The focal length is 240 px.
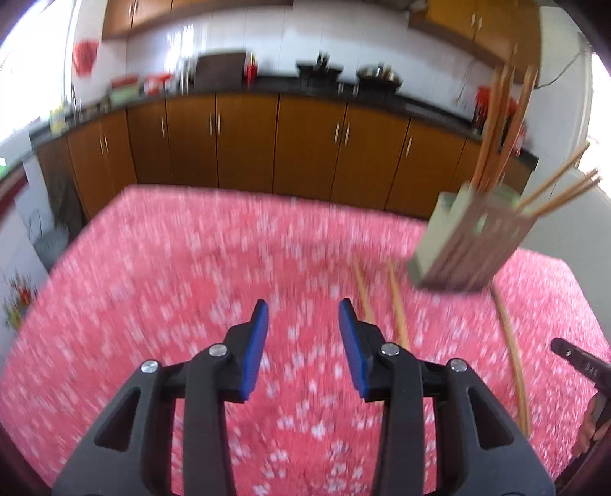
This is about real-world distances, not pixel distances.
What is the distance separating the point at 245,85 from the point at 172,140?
0.613 m

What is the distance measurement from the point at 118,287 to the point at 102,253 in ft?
0.279

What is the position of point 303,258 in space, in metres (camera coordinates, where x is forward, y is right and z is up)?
(0.287, -0.001, -0.012)

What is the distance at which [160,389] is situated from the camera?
5.6 cm

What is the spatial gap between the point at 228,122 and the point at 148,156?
2.366 ft

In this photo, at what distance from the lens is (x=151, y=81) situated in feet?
4.251

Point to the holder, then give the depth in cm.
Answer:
(470, 240), 21.0 cm

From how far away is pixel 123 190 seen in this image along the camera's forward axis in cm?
135.8

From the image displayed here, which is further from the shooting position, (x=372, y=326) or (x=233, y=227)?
(x=233, y=227)

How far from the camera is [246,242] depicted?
0.296 meters

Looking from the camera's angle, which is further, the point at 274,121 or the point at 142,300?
the point at 274,121

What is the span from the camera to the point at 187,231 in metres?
0.299

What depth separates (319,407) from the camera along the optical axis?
160 mm

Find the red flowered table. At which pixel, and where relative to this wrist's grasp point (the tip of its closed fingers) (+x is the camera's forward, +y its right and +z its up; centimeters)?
(172, 267), offset (11.7, -15.7, 1.3)

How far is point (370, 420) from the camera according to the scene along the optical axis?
152mm

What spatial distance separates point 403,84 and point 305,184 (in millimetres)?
1179

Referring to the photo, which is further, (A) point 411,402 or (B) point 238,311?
(B) point 238,311

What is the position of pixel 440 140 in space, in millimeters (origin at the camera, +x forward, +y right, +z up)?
(1162, 846, 673)

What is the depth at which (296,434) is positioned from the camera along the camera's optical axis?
140mm
